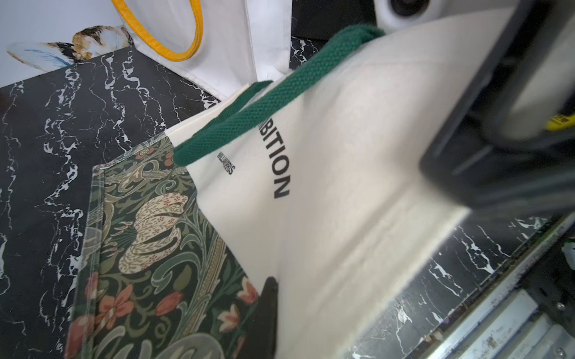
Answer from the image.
Along the camera's viewing axis, the canvas bag @ (226, 49) is 30.6 cm out.
Centering the tool tip on the canvas bag @ (226, 49) calls for a sideways translation of 8.3 cm to the left.
